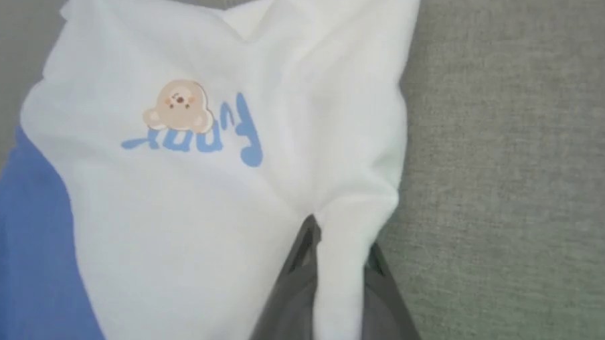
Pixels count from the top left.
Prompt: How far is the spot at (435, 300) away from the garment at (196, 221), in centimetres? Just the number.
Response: 8.6

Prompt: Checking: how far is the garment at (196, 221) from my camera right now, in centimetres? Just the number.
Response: 12.4

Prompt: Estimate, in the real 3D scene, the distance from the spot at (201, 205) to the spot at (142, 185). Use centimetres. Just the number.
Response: 2.7

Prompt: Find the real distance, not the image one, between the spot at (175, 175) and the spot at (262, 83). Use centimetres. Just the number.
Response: 5.0

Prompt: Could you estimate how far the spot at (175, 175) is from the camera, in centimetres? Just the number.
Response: 13.3

